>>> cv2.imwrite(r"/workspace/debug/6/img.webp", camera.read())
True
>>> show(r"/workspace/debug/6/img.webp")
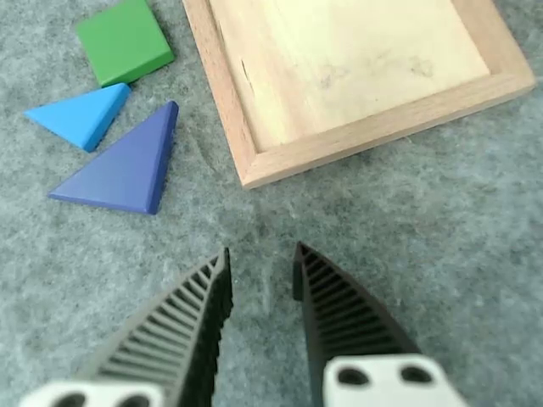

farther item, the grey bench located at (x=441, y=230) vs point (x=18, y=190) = point (x=18, y=190)
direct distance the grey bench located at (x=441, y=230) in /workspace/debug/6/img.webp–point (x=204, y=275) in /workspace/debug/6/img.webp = 0.084 m
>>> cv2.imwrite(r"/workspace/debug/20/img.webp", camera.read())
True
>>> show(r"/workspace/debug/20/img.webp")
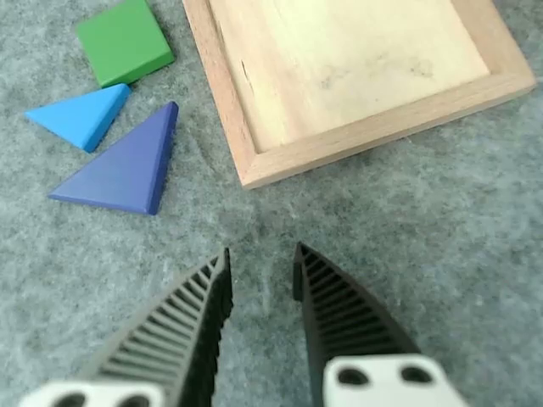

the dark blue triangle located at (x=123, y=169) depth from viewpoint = 0.151 m
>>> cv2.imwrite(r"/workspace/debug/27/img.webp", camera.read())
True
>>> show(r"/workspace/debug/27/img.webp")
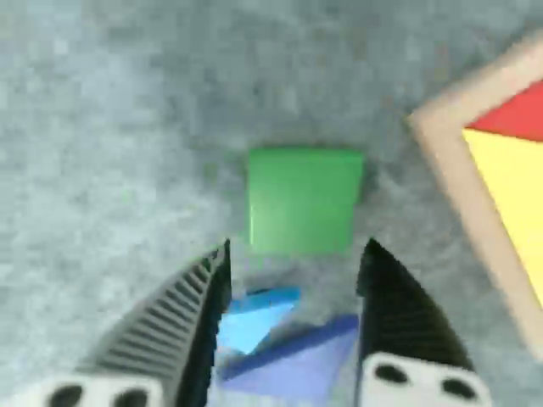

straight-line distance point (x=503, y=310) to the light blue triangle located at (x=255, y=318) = 0.098 m
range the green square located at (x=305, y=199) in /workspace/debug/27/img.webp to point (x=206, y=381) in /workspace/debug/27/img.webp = 0.060 m
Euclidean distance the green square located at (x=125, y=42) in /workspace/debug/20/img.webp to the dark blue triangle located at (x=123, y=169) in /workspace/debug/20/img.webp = 0.053 m
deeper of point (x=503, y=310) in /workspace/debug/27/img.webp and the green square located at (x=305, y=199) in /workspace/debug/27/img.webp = point (x=503, y=310) in /workspace/debug/27/img.webp
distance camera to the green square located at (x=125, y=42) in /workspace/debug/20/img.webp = 0.159 m
